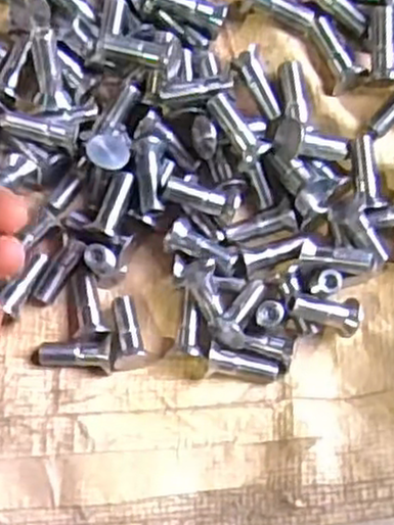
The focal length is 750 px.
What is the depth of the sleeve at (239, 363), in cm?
36.1
